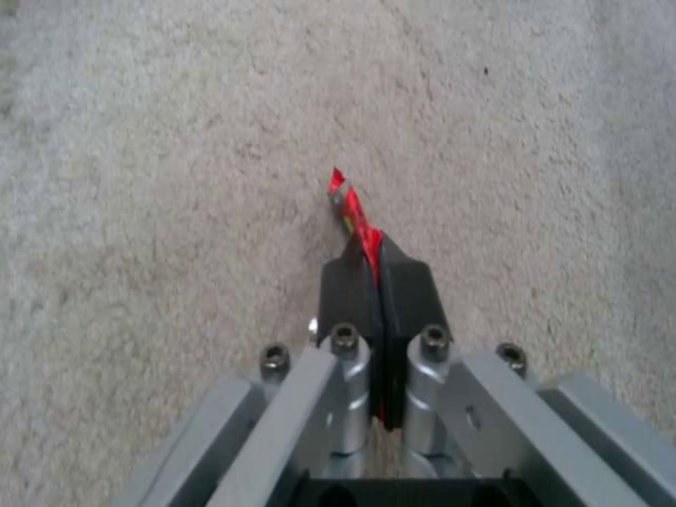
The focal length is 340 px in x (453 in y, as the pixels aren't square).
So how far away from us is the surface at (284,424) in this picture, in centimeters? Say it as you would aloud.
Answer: seven centimetres
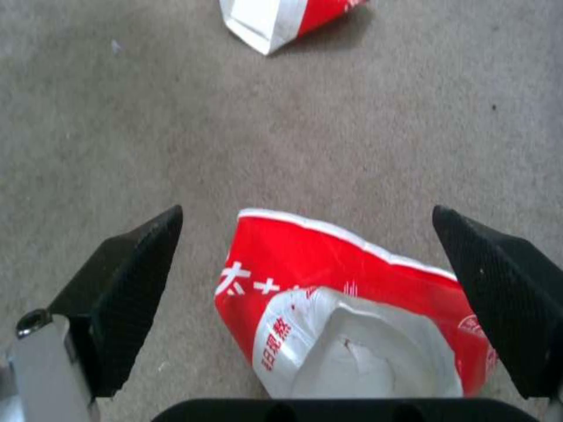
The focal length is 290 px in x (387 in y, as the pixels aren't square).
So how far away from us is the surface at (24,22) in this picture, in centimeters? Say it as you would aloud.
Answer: twenty-seven centimetres
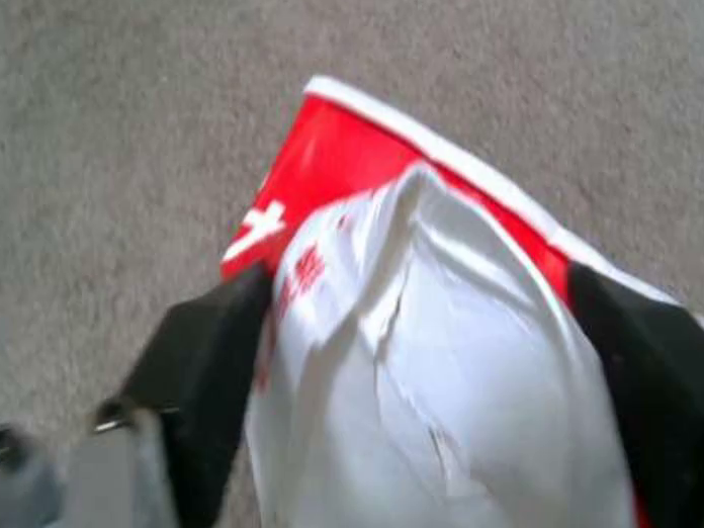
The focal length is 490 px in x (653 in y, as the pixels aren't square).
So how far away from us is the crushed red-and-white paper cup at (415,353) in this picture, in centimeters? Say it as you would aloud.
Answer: thirteen centimetres
